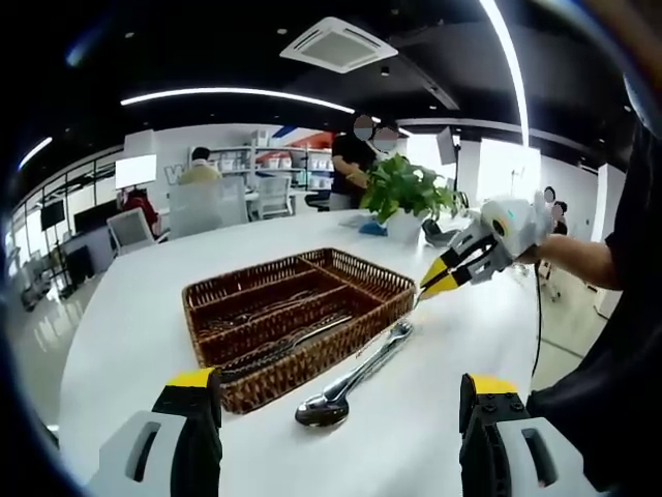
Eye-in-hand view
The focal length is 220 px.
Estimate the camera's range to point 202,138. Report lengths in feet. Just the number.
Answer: 10.3
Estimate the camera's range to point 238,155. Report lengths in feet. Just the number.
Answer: 12.1
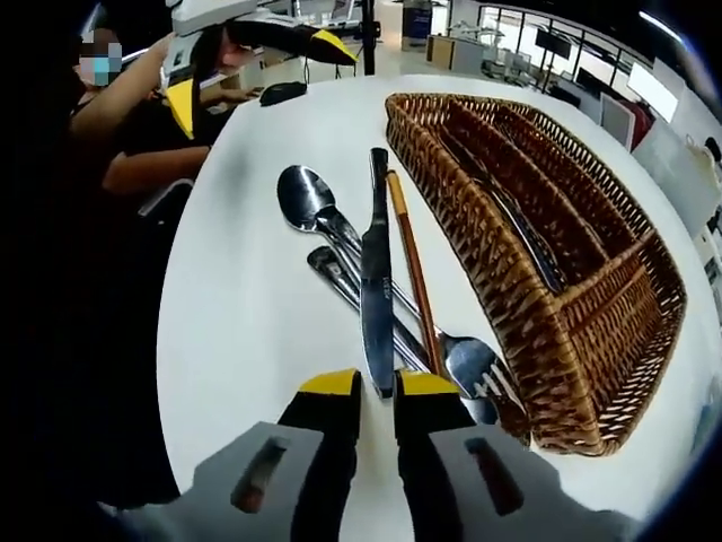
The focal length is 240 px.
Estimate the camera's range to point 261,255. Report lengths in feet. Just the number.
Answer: 0.5
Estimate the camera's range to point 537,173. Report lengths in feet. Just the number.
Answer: 0.5
